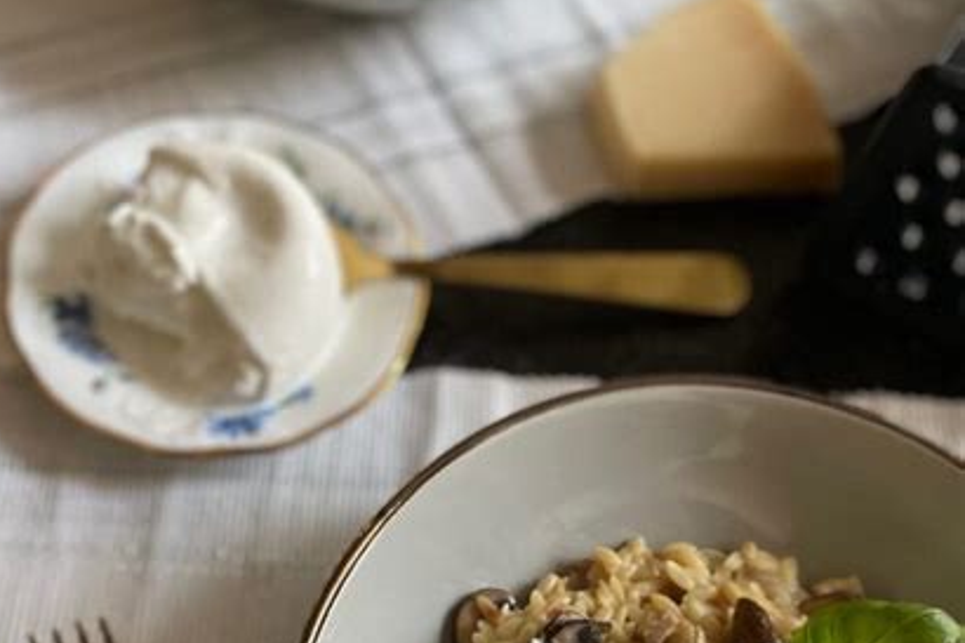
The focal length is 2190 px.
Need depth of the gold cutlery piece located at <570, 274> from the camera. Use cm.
72.7 cm
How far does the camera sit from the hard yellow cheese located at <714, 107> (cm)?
75.7 cm
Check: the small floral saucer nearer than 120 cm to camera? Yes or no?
Yes
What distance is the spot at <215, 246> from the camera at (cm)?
68.0 cm
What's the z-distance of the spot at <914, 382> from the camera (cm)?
71.7 cm
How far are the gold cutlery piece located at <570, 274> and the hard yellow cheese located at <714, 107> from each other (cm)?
8.6 cm
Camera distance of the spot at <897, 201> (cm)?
69.3 cm
